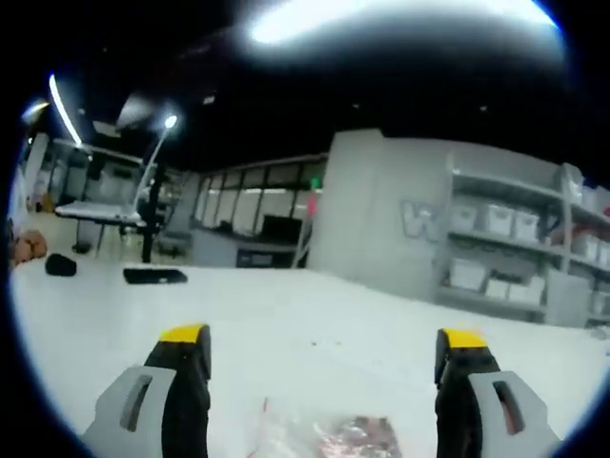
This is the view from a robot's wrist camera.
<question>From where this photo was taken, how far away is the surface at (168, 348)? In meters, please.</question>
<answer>0.06</answer>
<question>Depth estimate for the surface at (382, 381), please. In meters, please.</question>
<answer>0.21</answer>
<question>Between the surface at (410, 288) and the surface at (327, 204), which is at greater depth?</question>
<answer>surface at (327, 204)</answer>
